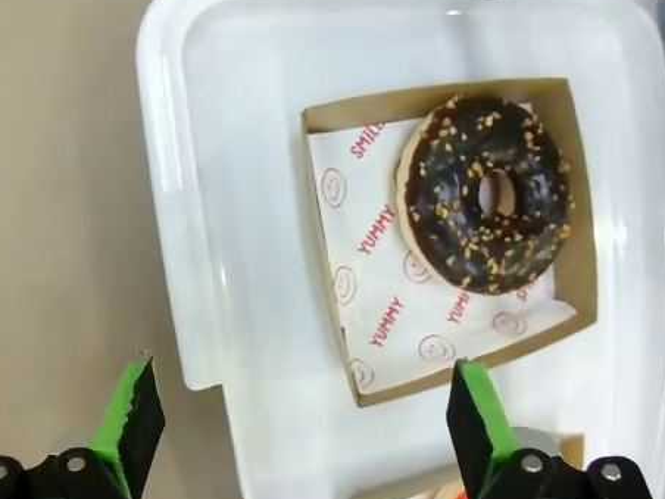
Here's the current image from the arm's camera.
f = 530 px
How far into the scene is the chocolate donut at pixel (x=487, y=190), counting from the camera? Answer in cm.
24.6 cm
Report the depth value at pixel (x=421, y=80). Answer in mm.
250 mm
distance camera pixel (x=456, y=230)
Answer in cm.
22.2 cm
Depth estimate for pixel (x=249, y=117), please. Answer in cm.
22.7 cm
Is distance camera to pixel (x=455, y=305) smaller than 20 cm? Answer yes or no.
No
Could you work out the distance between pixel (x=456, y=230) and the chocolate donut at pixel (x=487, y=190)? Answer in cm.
3.8 cm
